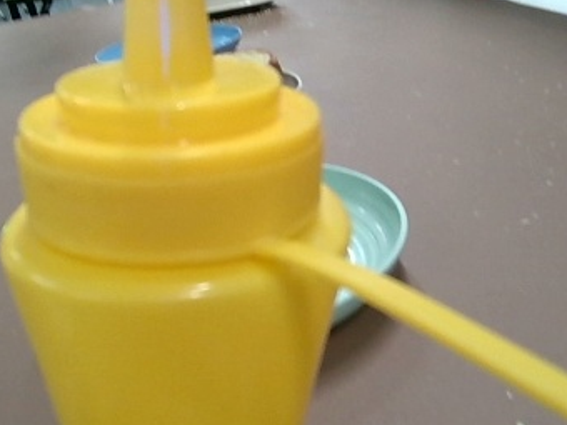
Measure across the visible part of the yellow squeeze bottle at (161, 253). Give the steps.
Real size ~ 3.5 cm
Edge pixels: (6, 229), (324, 280)
Size in the image = sqrt((324 - 6)**2 + (280 - 229)**2) = 322 px
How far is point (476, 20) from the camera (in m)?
0.847
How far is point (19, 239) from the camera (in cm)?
6.9
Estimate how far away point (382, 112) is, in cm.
57.3
